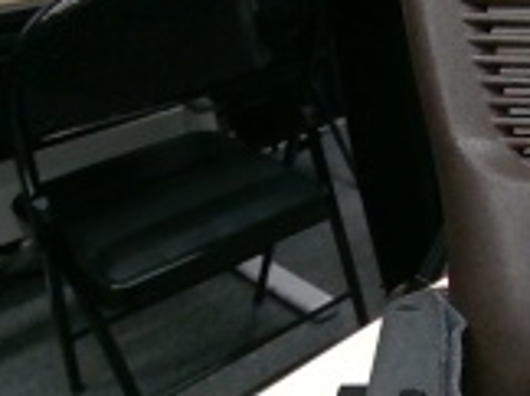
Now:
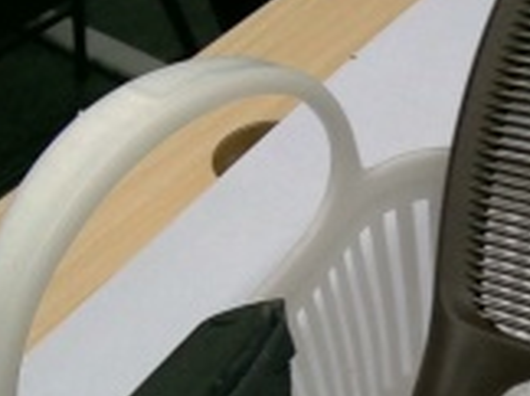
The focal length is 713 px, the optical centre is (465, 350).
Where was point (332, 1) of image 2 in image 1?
hidden
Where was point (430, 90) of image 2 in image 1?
out of view
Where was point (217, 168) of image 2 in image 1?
out of view
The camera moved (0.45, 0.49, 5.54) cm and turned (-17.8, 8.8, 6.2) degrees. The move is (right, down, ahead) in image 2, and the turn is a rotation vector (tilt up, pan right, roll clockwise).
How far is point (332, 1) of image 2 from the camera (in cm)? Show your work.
Match in image 1: hidden, so can't triangulate
Depth by eye ≈ 38.9 cm
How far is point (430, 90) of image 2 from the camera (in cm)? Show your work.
Match in image 1: out of view, so can't triangulate
Depth by eye ≈ 32.9 cm
